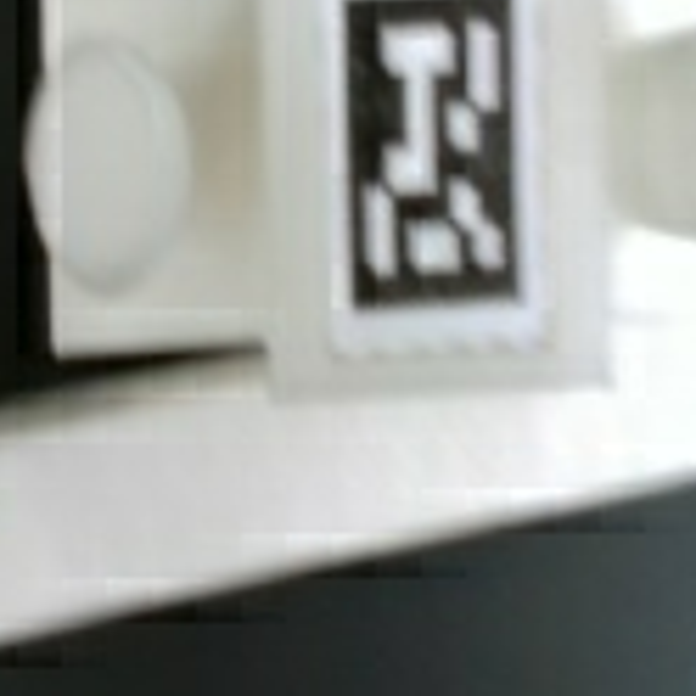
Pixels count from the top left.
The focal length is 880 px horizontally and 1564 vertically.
Query: depth from camera for the wall rail at pixel (221, 491)
(Unit: meters)
Result: 0.170
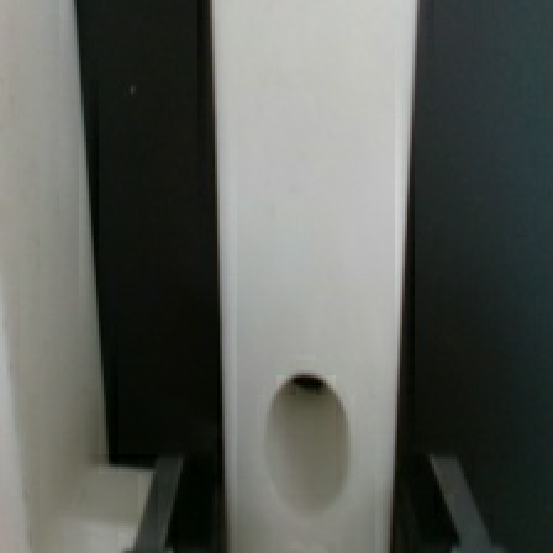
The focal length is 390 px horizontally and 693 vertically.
Query: depth from camera for the surface at (462, 159)
(Unit: meters)
Result: 0.097
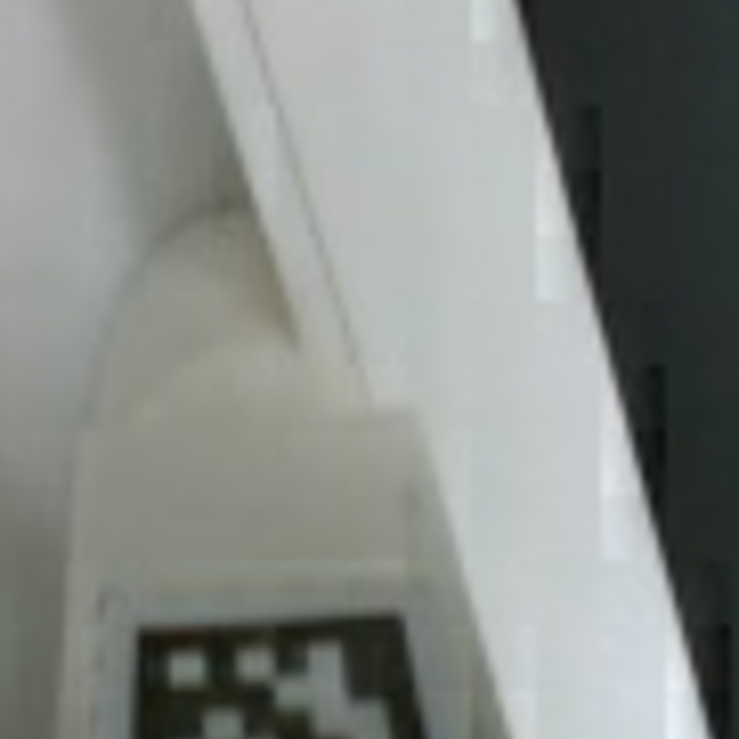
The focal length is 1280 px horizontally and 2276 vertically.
Query: depth from camera for the surface at (637, 385)
(Unit: meters)
Result: 0.159
